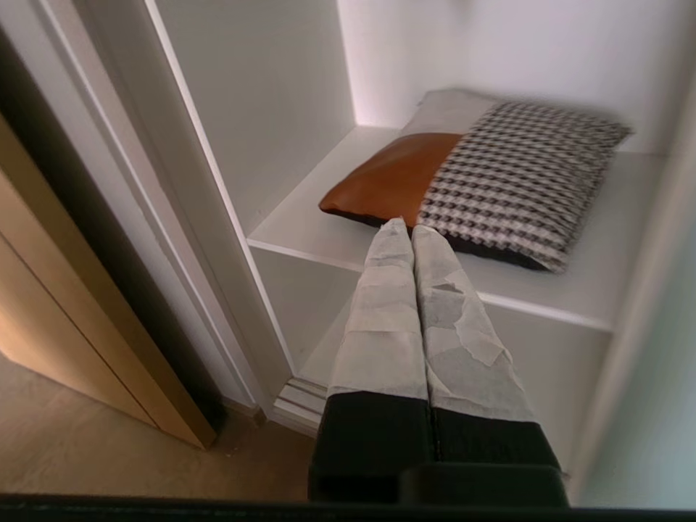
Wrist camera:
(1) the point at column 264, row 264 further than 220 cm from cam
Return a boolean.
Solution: false
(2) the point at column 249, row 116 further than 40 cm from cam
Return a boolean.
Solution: true
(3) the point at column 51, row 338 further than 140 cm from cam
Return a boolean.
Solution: false
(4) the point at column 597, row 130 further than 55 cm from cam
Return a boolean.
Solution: true
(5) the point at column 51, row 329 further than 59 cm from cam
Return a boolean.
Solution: true
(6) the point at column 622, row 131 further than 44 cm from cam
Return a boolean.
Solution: true
